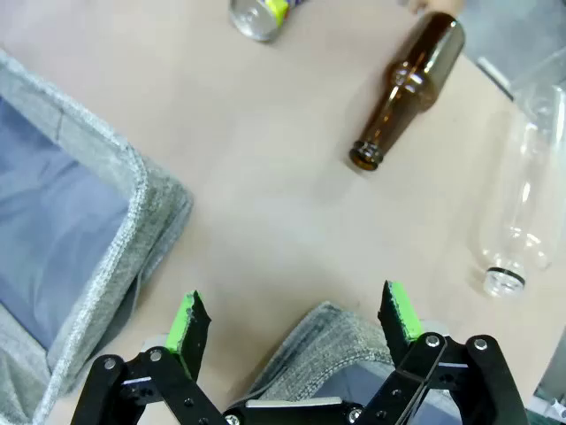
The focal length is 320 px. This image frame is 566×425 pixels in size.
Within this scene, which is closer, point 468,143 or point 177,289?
point 177,289

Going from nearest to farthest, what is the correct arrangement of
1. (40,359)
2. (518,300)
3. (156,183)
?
(156,183), (40,359), (518,300)

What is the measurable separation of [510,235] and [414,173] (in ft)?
0.460

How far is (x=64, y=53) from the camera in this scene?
0.245m

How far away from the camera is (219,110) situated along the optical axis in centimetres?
25.9

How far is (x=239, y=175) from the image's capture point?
10.08 inches

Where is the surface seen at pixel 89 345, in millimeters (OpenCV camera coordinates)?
(-129, 84, 176)

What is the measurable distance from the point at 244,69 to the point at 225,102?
0.123ft

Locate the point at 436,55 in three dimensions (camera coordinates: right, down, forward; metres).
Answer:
(0.137, -0.147, 0.240)

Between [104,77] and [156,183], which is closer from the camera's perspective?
[156,183]

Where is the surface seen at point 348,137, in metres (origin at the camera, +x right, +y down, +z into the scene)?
(0.056, -0.071, 0.272)

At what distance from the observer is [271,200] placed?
10.13 inches

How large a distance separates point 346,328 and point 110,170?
199 millimetres

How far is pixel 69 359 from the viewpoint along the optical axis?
13.8cm

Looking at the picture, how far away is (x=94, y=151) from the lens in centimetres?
20.8

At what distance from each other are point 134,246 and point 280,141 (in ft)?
0.495

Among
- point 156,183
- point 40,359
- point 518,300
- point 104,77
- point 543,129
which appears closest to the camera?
point 156,183

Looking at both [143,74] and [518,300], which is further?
[518,300]

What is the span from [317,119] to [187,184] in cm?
12.2

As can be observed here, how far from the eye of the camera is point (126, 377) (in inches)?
3.54

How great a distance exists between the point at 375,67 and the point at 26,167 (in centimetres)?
34.6

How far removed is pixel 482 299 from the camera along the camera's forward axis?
27.6 centimetres

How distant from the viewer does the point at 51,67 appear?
242 mm
